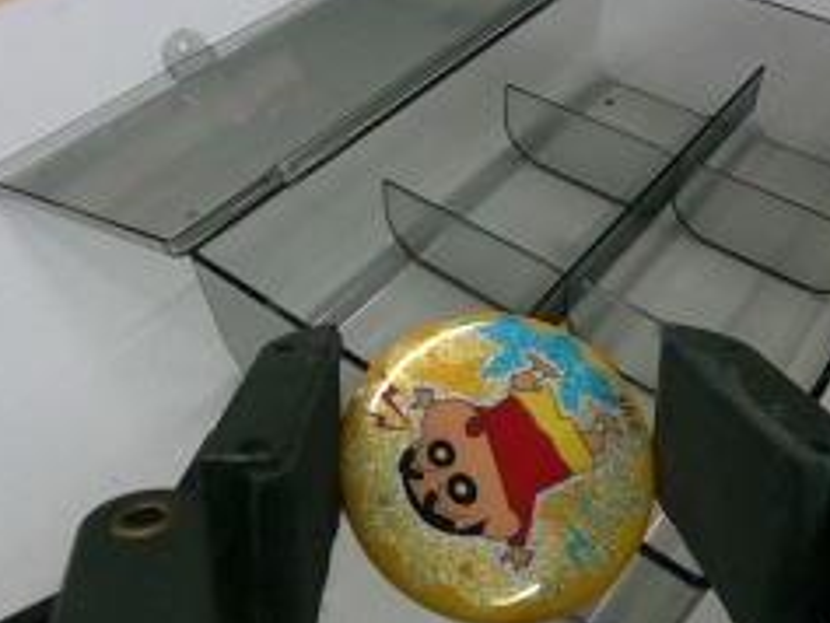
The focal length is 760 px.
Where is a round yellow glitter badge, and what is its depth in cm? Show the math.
Location: (495, 456)
Opposite edges: (344, 469), (653, 469)
Span in the image = 653 - 344 = 309 px
Actual span: about 3.7 cm
Depth = focal length * actual span / span in the image = 760 * 3.7 / 309 = 9.1 cm
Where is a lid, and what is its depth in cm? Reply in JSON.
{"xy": [264, 99], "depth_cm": 28.0}
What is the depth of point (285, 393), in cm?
8.0
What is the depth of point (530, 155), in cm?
24.9
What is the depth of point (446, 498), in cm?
8.6
